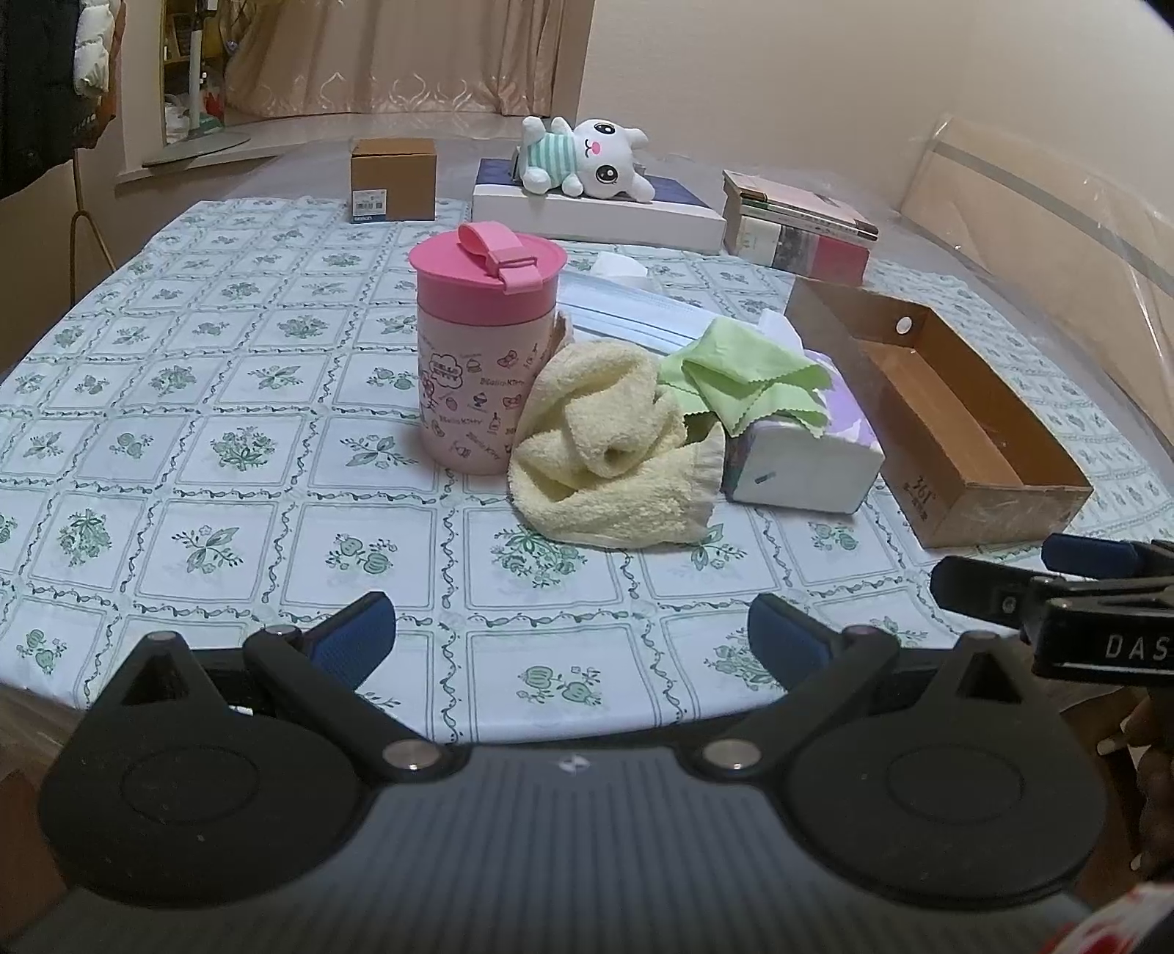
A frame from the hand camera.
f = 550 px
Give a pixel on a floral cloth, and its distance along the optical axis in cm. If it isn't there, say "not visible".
[219, 439], 33.1 centimetres
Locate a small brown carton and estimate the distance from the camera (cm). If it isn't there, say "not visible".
[392, 180], 65.9 centimetres
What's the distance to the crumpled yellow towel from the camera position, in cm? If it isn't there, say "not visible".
29.8
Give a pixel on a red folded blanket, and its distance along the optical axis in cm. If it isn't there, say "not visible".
not visible
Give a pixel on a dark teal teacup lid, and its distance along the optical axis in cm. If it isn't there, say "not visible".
not visible
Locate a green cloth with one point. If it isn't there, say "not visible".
[742, 374]
